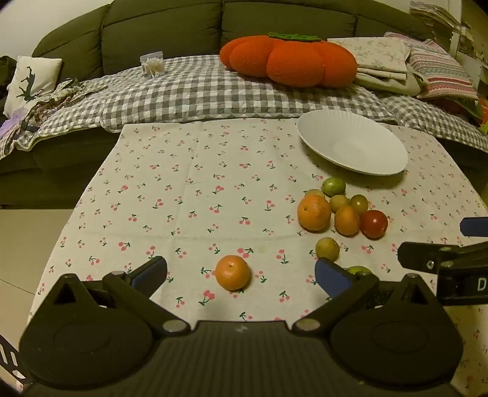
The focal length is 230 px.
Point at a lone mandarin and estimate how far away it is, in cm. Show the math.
Location: (232, 272)
Opposite edges: (220, 259), (245, 287)
Span in the image = √((245 - 220)² + (287 - 259)²) = 38 px
True span ≈ 3.8 cm
Distance = focal length × true span / span in the image = 230 × 3.8 / 38 = 23.0 cm
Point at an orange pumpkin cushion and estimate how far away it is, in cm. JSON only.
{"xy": [288, 59], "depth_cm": 40.5}
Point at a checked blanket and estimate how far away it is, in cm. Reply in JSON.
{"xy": [195, 89], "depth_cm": 46.1}
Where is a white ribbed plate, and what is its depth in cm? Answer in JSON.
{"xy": [353, 141], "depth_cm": 40.2}
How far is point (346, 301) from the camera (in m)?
0.07
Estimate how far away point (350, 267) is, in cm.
21.6
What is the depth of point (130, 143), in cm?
42.5
